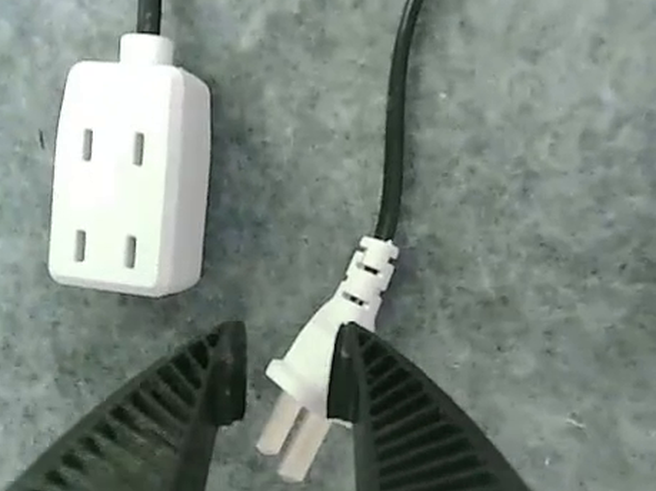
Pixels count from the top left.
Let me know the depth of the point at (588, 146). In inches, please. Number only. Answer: 5.2
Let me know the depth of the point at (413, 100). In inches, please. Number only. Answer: 5.5
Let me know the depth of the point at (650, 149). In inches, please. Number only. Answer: 5.1
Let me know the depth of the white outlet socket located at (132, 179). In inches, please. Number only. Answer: 5.3
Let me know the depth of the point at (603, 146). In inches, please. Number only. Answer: 5.2
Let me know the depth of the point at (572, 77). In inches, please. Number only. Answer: 5.2
